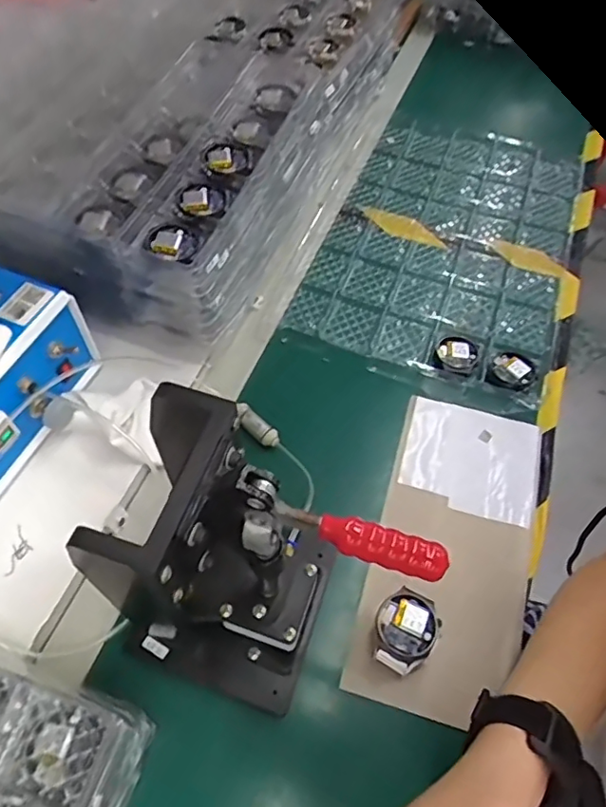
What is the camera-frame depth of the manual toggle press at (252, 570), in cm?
34.3
